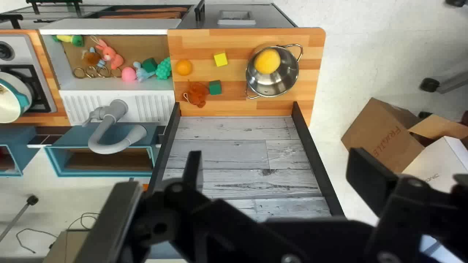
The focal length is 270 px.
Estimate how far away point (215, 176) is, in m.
0.56
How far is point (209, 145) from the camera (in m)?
0.66
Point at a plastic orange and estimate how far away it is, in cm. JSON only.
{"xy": [183, 67], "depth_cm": 69.0}
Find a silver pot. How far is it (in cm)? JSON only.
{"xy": [289, 79], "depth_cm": 70.2}
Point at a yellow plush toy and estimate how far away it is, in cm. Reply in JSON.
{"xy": [267, 61], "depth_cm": 66.5}
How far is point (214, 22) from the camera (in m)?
0.77
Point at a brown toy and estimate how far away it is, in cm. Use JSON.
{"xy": [197, 94], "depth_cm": 71.9}
